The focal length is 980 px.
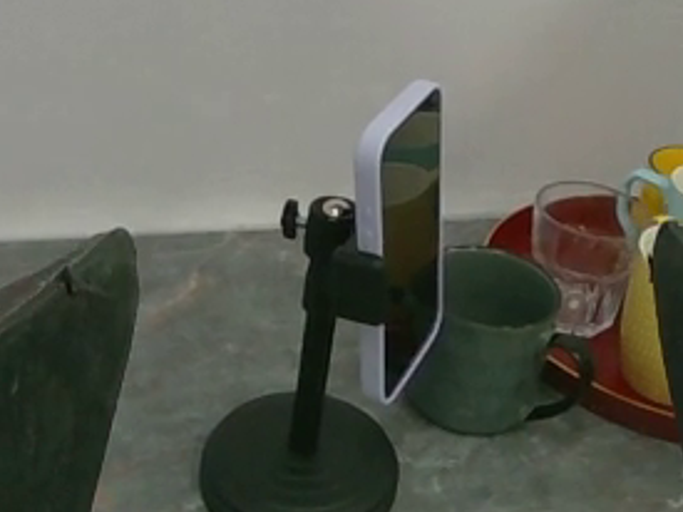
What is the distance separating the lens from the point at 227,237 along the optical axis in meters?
0.784

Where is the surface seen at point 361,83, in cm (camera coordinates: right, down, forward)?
(1.7, -14.3, 79.5)

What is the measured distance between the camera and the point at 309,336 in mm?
486

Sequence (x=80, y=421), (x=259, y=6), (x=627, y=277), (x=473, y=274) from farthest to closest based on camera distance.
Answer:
(x=259, y=6)
(x=627, y=277)
(x=473, y=274)
(x=80, y=421)

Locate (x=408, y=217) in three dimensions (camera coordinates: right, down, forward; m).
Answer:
(0.031, -0.018, 0.447)

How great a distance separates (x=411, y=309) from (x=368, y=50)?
35.8 cm

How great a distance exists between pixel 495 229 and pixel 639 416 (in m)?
0.209

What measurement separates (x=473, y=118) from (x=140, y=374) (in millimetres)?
370

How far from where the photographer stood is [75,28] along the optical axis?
71.2cm

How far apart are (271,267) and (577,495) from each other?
28.8 centimetres

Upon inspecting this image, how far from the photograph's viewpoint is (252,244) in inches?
30.72

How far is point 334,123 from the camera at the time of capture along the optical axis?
0.809m

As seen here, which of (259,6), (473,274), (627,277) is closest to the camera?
(473,274)

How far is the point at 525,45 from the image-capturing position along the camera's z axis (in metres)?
0.816

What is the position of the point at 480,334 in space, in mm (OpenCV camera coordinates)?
(81, 44, 571)

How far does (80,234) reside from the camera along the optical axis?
802mm

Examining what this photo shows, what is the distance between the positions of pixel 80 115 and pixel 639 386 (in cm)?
45.3

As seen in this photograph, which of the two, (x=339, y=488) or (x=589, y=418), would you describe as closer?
(x=339, y=488)

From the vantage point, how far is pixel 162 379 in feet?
2.093

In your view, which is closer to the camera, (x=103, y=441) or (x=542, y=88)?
(x=103, y=441)

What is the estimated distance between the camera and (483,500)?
0.576m

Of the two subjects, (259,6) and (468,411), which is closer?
(468,411)

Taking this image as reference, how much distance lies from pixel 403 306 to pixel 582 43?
1.497 feet
